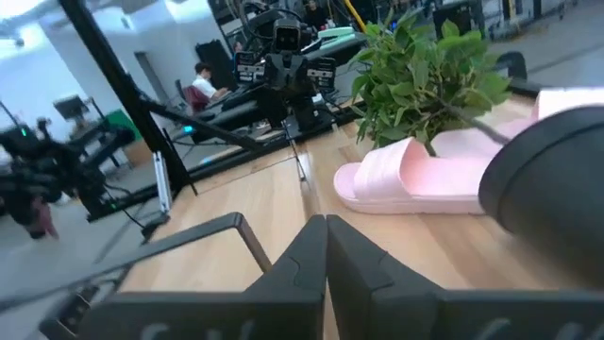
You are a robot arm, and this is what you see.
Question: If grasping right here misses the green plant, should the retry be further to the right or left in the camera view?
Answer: Right

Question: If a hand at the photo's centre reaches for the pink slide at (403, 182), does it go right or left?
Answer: Right

